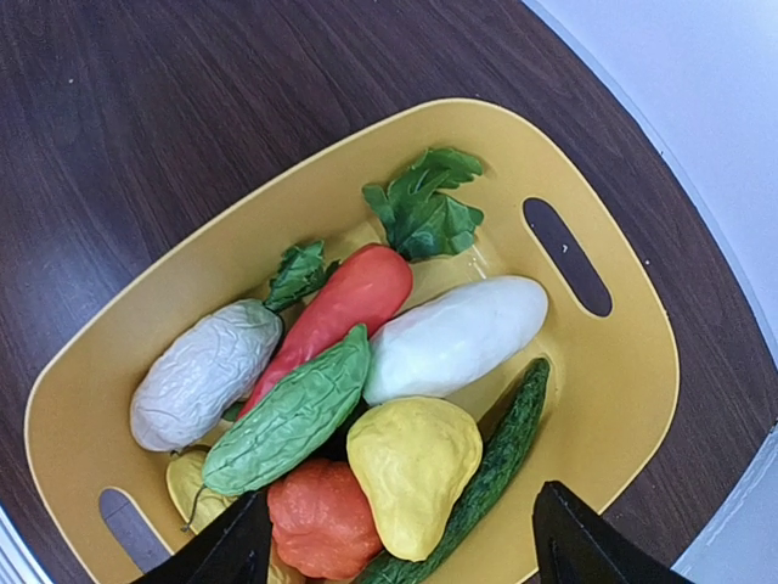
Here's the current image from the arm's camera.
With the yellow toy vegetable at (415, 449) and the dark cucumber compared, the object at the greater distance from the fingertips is the dark cucumber.
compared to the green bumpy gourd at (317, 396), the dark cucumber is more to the right in this shot.
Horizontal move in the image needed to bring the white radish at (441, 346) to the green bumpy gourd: left.
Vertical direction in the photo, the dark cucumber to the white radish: up.
